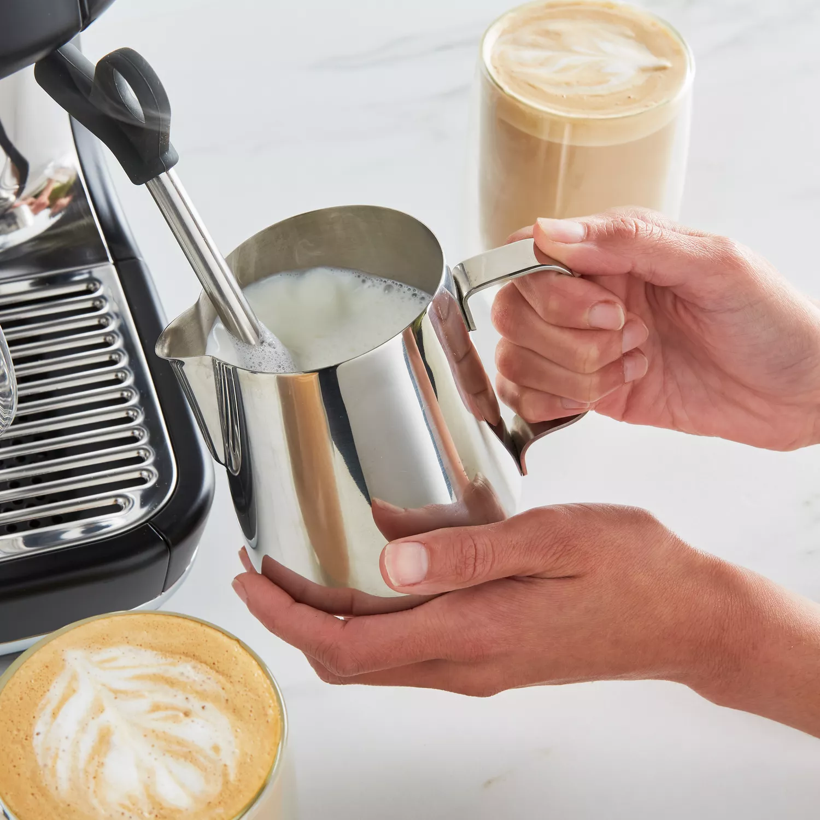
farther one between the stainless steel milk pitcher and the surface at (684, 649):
the surface at (684, 649)
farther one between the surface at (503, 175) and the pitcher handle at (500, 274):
the surface at (503, 175)
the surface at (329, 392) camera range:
47.0 cm
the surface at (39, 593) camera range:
53.7 cm
